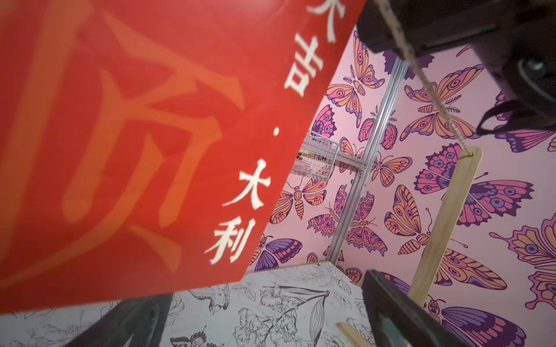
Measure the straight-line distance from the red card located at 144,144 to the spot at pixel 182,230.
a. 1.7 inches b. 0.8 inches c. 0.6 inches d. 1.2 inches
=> d
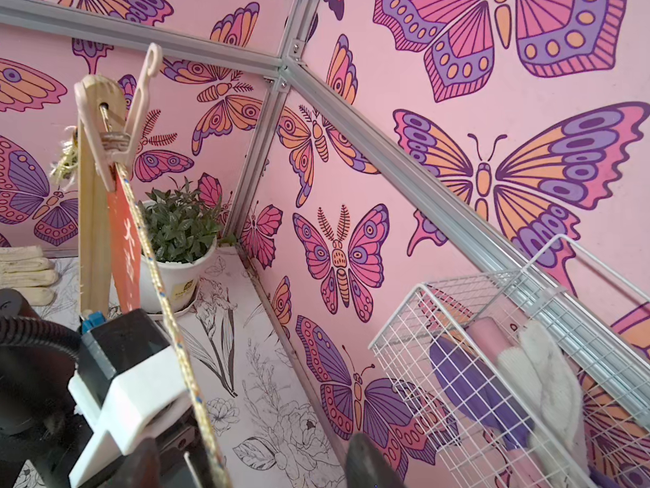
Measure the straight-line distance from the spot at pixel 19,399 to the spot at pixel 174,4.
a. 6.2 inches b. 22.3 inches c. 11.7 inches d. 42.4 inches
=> b
